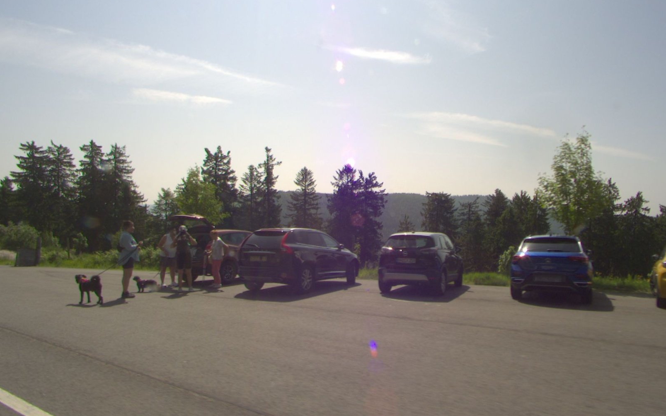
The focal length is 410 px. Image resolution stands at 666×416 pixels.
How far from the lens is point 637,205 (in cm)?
7049

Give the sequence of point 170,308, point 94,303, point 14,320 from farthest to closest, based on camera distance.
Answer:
point 94,303
point 170,308
point 14,320

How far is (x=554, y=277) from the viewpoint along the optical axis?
874 centimetres

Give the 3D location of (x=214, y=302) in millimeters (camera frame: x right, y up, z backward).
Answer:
(-2619, -2010, -9101)

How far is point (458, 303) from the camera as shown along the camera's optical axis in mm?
8914

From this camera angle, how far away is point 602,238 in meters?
72.0

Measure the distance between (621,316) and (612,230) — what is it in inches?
3296

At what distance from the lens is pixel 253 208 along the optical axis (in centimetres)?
7805

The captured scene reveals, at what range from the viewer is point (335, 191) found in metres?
79.7

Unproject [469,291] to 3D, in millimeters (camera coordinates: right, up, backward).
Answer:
(3817, -2253, -11108)

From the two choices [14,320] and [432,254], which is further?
[432,254]

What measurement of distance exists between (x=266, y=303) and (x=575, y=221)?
1091 cm

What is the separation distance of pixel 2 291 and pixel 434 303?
11.0 metres

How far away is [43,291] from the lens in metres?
10.7

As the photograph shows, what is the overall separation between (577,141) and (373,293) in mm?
8757

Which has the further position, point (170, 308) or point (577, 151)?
point (577, 151)

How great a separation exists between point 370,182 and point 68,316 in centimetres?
6760

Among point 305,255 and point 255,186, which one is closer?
point 305,255

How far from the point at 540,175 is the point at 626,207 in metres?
74.3

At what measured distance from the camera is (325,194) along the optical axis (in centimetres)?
7791

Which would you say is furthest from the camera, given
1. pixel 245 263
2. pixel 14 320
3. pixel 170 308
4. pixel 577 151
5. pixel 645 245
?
pixel 645 245

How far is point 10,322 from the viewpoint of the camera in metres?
6.95

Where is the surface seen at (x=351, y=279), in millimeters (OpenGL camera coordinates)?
(581, -2159, -12660)
